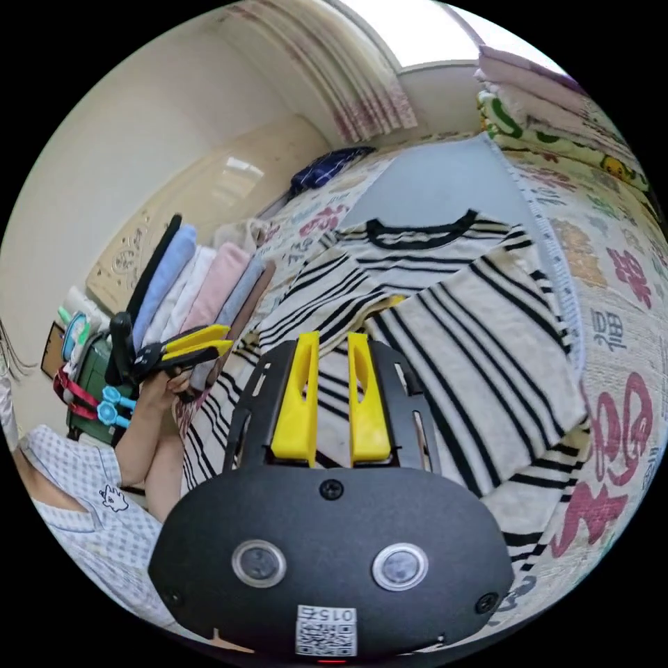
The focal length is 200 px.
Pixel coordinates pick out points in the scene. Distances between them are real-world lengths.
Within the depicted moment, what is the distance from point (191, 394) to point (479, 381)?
72.4 centimetres

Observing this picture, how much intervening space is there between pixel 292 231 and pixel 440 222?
0.678 m

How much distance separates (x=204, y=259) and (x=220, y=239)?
1.762 feet

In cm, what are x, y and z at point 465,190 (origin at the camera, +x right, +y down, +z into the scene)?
(38.7, -44.1, 39.9)

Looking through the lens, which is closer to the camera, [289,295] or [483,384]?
[483,384]

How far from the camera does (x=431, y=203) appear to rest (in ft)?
1.417

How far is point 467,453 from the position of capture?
167 mm

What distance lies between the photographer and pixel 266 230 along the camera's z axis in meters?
0.993

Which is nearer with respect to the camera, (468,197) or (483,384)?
(483,384)

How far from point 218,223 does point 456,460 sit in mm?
1727

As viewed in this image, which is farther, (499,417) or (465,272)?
(465,272)

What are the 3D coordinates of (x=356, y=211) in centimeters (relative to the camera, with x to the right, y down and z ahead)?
(7.6, -45.2, 60.6)

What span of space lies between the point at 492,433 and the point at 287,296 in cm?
50.5

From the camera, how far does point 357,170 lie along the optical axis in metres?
1.036

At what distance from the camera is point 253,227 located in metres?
0.911

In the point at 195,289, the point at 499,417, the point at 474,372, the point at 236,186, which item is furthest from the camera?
the point at 236,186

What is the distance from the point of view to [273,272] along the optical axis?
672mm

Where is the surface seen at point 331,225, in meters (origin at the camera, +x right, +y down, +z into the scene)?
(-0.013, -0.423, 0.658)

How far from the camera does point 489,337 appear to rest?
21.3 centimetres

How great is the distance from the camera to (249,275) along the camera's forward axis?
599 millimetres

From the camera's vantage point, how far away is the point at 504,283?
22.8 cm

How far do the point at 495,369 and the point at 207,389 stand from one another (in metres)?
0.684

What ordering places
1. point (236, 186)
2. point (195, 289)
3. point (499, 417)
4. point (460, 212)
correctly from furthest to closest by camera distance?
point (236, 186)
point (195, 289)
point (460, 212)
point (499, 417)
